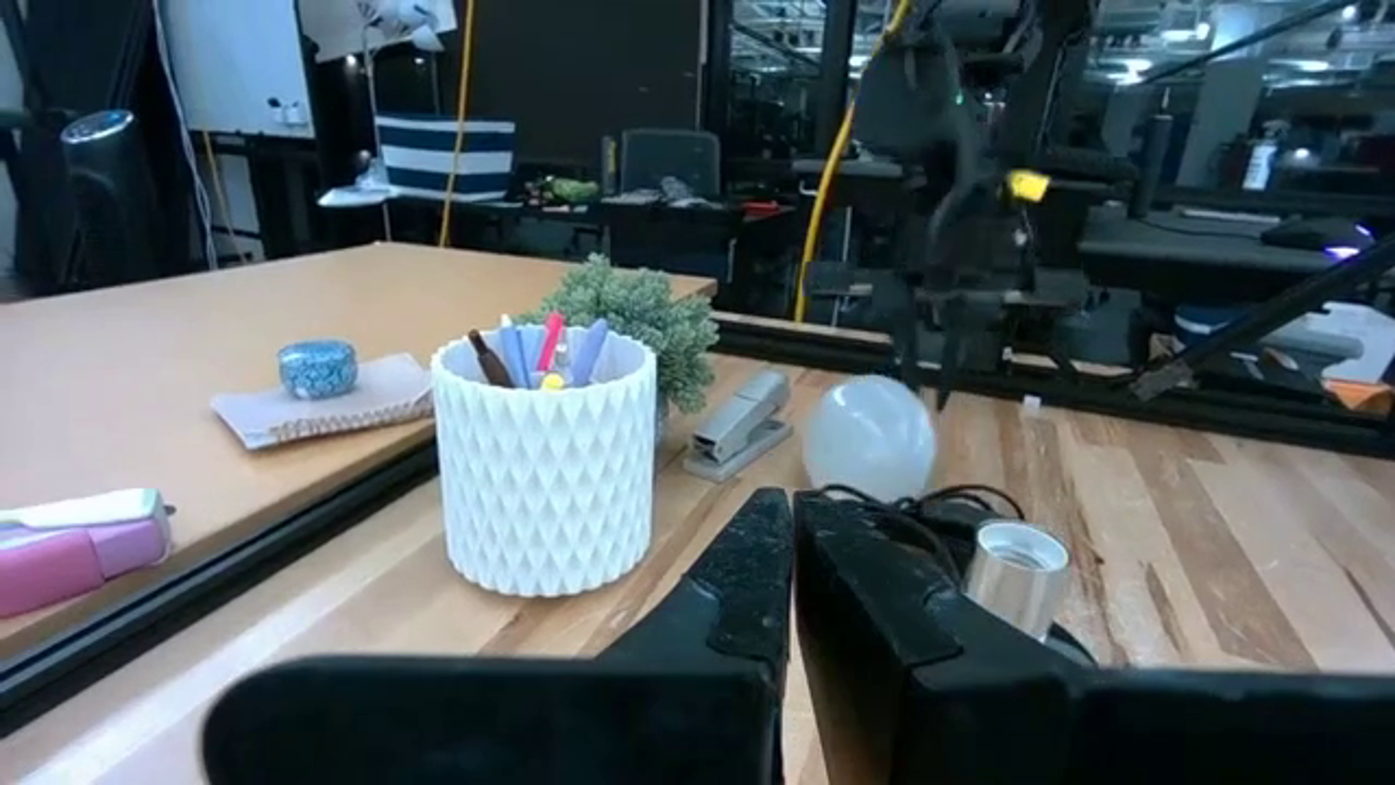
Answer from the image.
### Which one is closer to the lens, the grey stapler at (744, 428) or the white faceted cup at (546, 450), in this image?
the white faceted cup

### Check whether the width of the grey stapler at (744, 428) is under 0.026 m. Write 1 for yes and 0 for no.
0

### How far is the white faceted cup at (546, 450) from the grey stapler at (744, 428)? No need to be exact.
0.23 m

